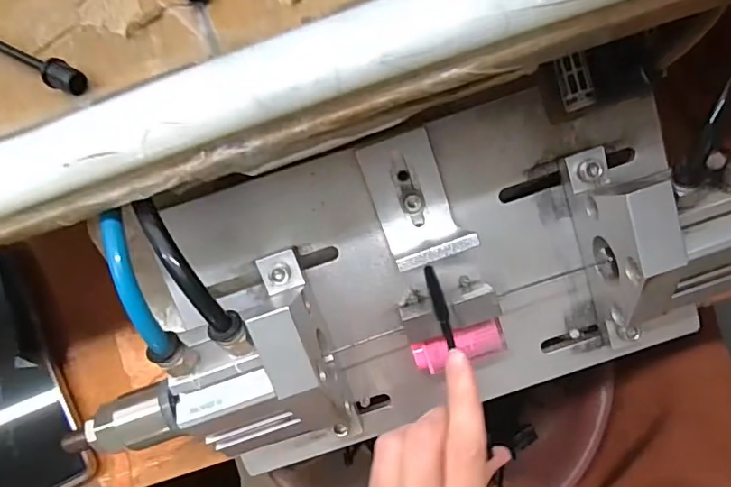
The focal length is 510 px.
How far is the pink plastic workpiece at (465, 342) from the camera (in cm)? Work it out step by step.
Endpoints: (414, 362), (502, 332)
Real size ~ 4.9 cm
Size in the image = sqrt((502 - 414)**2 + (362 - 332)**2) = 93 px
Depth = focal length * real size / size in the image = 510 * 4.9 / 93 = 26.9 cm
